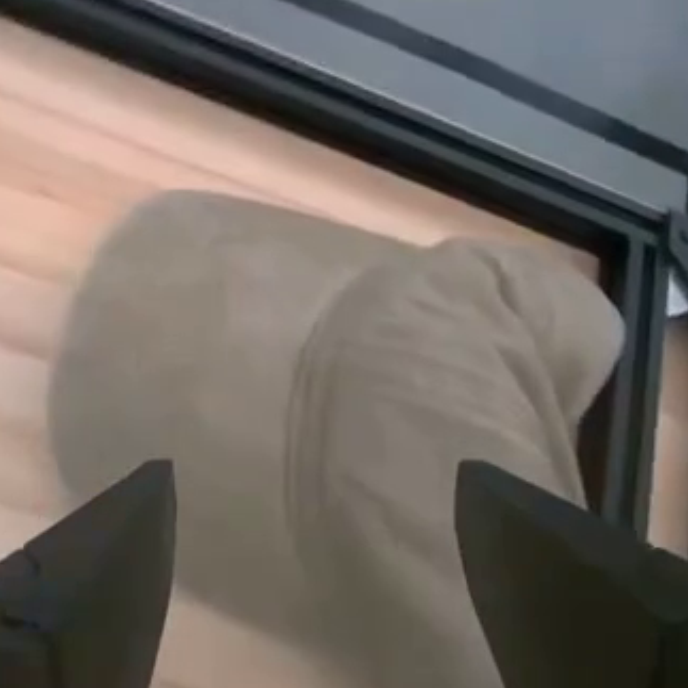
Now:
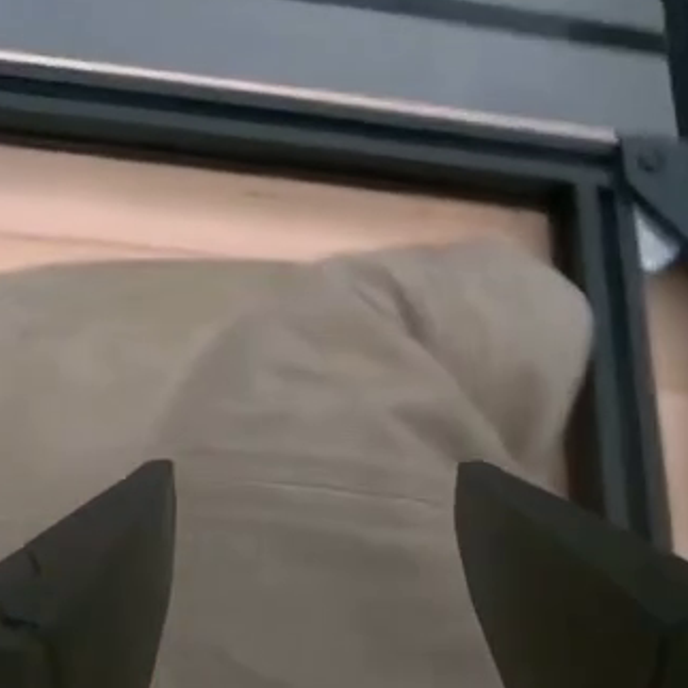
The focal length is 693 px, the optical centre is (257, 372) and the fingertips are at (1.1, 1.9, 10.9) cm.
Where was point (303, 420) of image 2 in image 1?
[430, 337]
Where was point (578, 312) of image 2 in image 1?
[616, 329]
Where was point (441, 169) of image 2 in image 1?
[534, 202]
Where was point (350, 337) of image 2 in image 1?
[467, 291]
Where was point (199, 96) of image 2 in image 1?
[358, 95]
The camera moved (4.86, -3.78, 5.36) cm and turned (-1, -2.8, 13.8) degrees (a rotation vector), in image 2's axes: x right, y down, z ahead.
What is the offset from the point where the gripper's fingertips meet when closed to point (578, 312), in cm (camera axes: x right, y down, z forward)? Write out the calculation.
Same point in image 1: (616, 329)
Lens distortion: small
With the camera's turn undone = (616, 329) rotated by (1, 2.8, -13.8) degrees = (638, 225)
Disparity in y = 225 - 312 = -87 px
Pixels from centre = 225 - 372 = -147 px
Depth = (focal length * move down - pixels from centre * move ahead) / disparity = (693 * (-3.78) - (-147) * 5.36) / (-87) = (-2619.54 - (-787.92)) / (-87) = -1831.62 / (-87) = 21.1 cm
Right of the camera = (x - centre x) * depth / focal length = (578 - 257) * 21.1 / 693 = 9.8 cm
Down from the camera = (y - centre y) * depth / focal length = (312 - 372) * 21.1 / 693 = -1.8 cm
From the fingertips = (right, down, depth) - fingertips = (9.8, -1.8, 21.1) - (1.1, 1.9, 10.9) = (8.7, -3.7, 10.2) cm
Between the fingers? no
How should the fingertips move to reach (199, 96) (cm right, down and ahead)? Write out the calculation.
Same point in image 1: (358, 95)
Lens distortion: small
With the camera's turn undone = (358, 95) rotated by (1, 2.8, -13.8) degrees = (322, 59)
Disparity in x = 322 - 199 = 123 px
Pixels from centre = 322 - 257 = 65 px
Depth = (focal length * move right - pixels from centre * move ahead) / disparity = (693 * 4.86 - 65 * 5.36) / 123 = (3367.98 - 348.4) / 123 = 3019.58 / 123 = 24.5 cm
Right of the camera = (x - centre x) * depth / focal length = (199 - 257) * 24.5 / 693 = -2.1 cm
Down from the camera = (y - centre y) * depth / focal length = (96 - 372) * 24.5 / 693 = -9.8 cm
From the fingertips = (right, down, depth) - fingertips = (-2.1, -9.8, 24.5) - (1.1, 1.9, 10.9) = (-3.2, -11.7, 13.6) cm
Between the fingers? no
